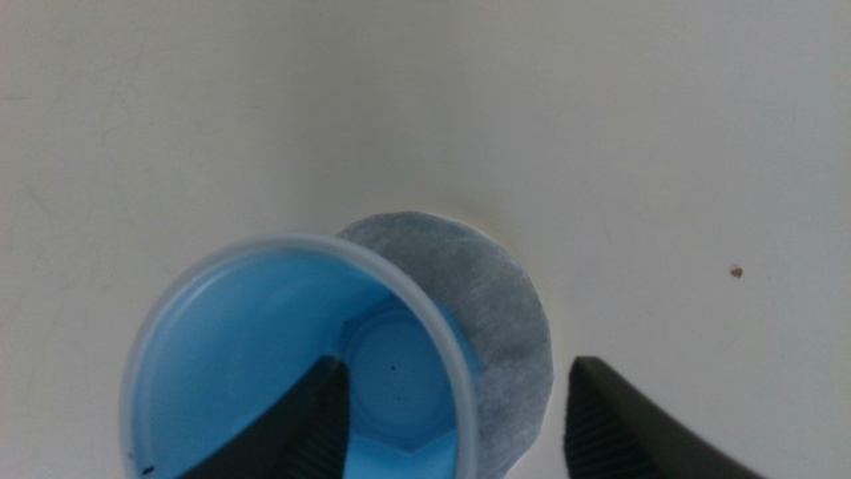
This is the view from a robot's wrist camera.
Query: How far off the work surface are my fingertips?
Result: Approximately 2.6 inches
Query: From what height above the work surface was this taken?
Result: Approximately 7.3 inches
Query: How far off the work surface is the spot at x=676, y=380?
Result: Approximately 0.0 inches
